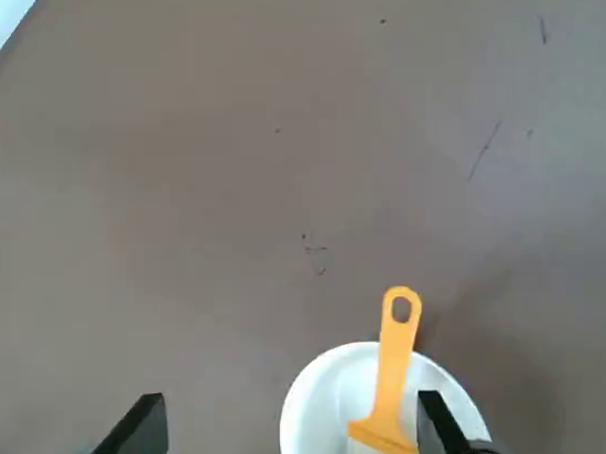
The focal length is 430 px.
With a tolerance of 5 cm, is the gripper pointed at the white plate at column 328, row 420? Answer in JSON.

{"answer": false}

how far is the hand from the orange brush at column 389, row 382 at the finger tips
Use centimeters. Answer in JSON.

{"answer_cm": 10.2}

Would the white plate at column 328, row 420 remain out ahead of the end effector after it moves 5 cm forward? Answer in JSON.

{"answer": true}

